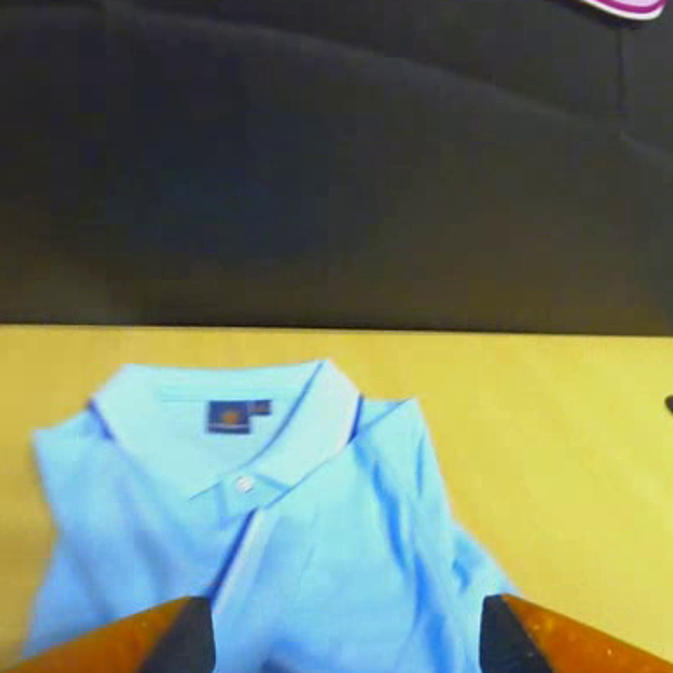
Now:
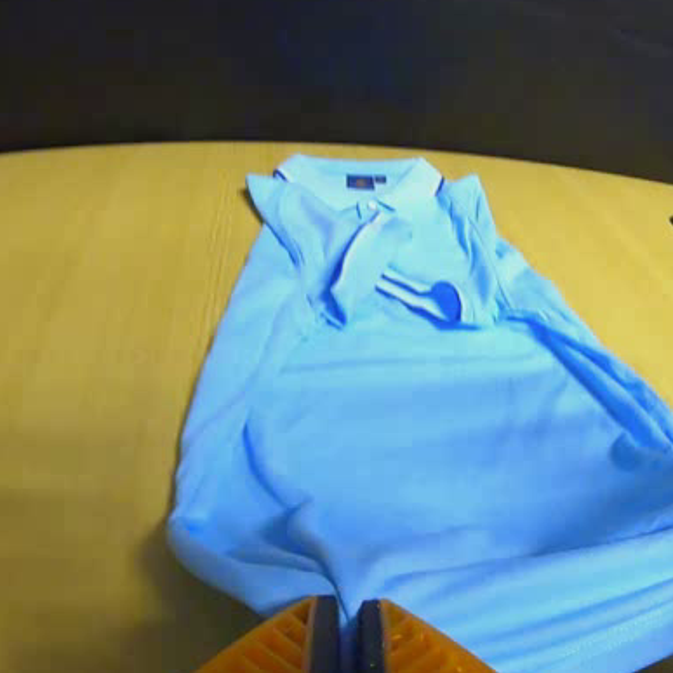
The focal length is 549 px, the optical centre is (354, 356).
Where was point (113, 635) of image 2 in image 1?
out of view
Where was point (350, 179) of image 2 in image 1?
[213, 413]
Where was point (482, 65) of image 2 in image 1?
[426, 198]
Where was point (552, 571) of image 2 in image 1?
out of view
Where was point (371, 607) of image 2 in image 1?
out of view
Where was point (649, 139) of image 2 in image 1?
[641, 287]
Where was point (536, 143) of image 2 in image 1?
[493, 307]
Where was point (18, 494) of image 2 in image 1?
out of view
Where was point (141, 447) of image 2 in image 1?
out of view
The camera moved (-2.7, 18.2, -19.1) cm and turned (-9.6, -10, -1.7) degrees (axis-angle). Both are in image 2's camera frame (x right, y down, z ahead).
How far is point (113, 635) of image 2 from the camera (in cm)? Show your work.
Same point in image 1: out of view, so can't triangulate
Estimated depth ~ 19.8 cm
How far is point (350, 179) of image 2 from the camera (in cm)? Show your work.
Same point in image 1: (213, 413)
Lens distortion: too large to triangulate
Estimated depth ~ 52.8 cm
